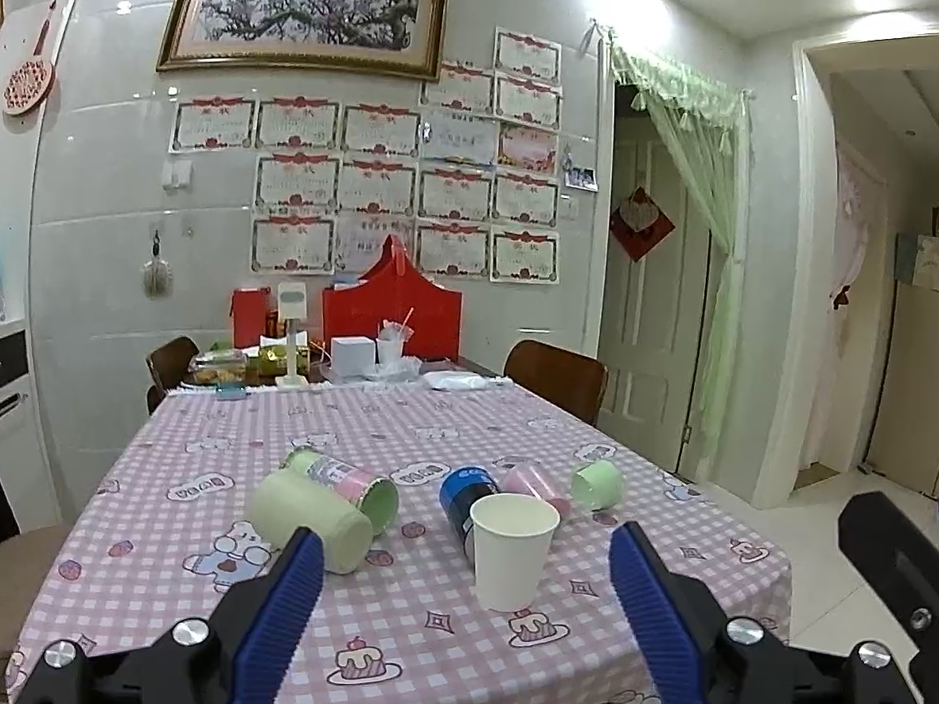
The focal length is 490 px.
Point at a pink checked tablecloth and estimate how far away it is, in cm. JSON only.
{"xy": [397, 669], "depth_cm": 32.5}
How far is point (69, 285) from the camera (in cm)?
118.9
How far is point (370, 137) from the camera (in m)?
1.42
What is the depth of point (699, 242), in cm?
224.1
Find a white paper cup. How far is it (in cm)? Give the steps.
Pixel: (512, 550)
Endpoints: (473, 552), (547, 552)
Apparent span = 547 - 473 = 74 px
Real span ≈ 6.0 cm
Distance = focal length × real span / apparent span = 490 × 6.0 / 74 = 39.7 cm
